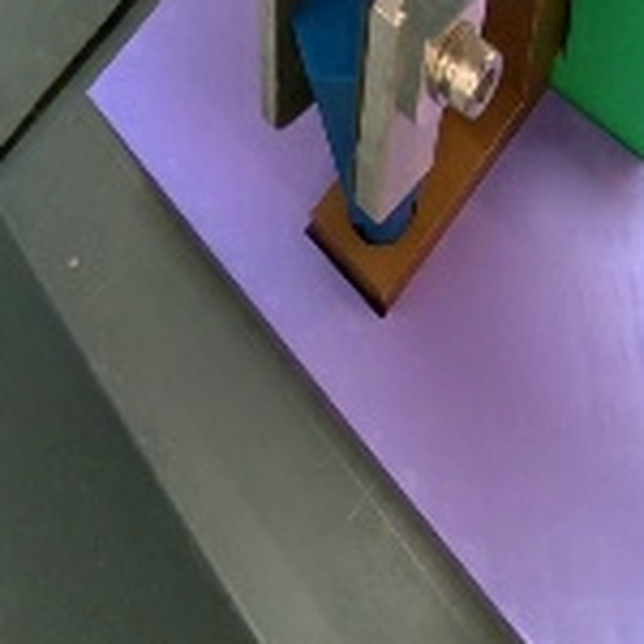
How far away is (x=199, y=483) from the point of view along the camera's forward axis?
0.252m

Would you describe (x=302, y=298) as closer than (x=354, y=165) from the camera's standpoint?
No

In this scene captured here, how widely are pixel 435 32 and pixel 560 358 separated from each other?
0.298 feet

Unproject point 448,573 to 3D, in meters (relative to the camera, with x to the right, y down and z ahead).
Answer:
(0.041, 0.061, 0.223)

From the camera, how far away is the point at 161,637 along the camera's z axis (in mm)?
202

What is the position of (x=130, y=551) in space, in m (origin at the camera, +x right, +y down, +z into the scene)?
(-0.062, 0.055, 0.218)

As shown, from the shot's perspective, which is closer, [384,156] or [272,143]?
[384,156]

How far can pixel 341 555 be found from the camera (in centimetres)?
23.3

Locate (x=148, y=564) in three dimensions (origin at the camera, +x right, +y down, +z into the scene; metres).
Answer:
(-0.057, 0.059, 0.221)

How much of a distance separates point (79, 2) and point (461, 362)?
0.238m

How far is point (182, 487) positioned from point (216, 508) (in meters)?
0.015

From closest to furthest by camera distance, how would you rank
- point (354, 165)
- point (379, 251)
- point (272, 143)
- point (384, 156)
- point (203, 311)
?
1. point (384, 156)
2. point (354, 165)
3. point (379, 251)
4. point (272, 143)
5. point (203, 311)

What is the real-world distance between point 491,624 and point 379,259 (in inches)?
3.76

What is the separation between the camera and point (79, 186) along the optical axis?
303 mm

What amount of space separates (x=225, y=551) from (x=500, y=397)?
11.2 centimetres

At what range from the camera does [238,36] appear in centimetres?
23.7

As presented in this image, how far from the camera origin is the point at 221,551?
243 mm

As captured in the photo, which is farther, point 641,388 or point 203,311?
point 203,311

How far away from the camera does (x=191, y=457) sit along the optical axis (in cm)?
25.5

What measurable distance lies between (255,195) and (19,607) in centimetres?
11.2

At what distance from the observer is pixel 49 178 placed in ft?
1.014

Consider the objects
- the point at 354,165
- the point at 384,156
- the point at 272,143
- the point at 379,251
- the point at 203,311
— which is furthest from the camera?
the point at 203,311

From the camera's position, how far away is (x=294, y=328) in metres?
0.201
